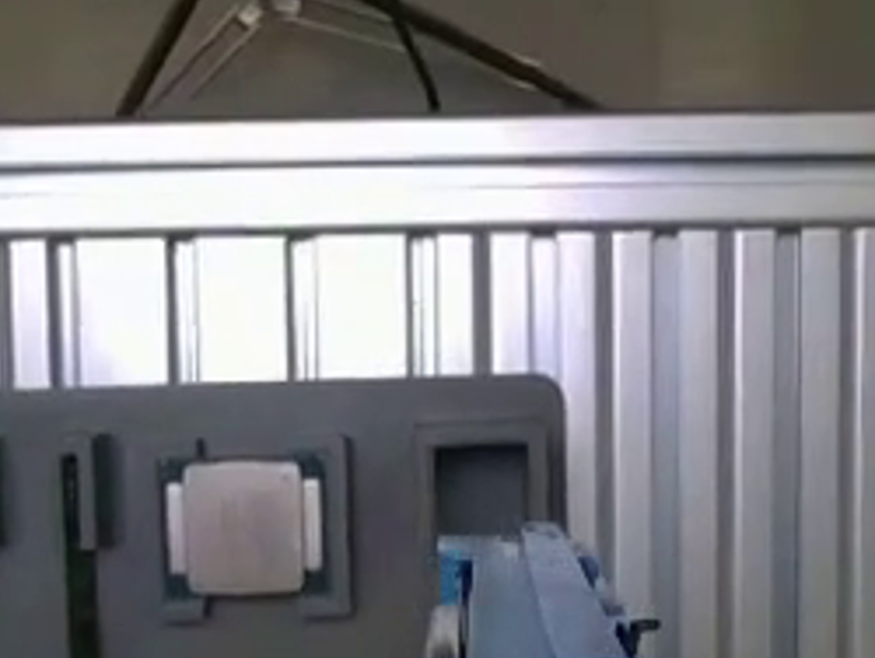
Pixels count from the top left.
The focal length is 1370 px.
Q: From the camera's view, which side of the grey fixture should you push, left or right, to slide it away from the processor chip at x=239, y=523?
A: right
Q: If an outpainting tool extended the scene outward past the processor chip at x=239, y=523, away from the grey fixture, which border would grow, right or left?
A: right
